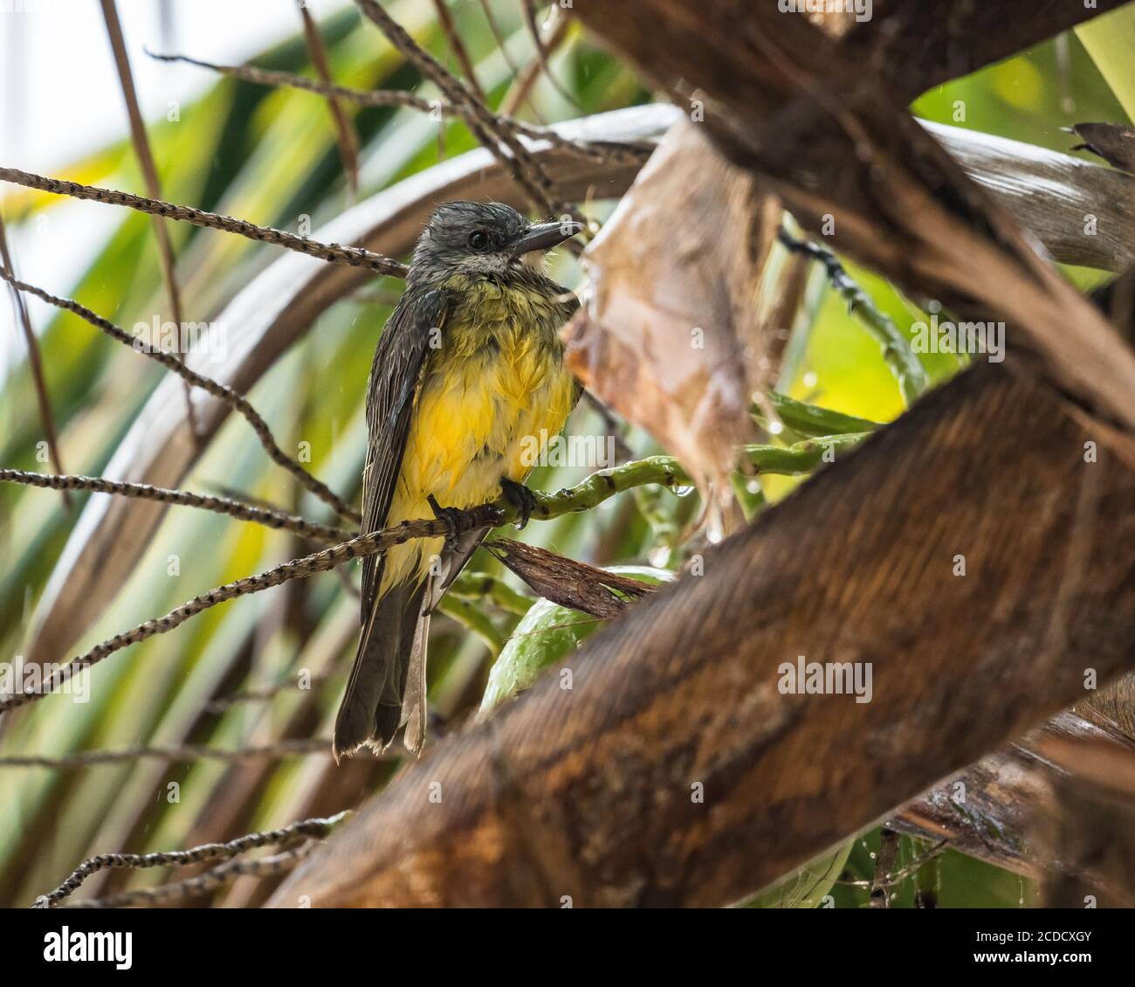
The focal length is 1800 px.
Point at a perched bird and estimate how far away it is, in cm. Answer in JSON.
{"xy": [452, 434], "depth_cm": 58.5}
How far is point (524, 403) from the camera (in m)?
0.582
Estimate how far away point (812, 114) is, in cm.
28.6
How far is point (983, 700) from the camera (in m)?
0.307
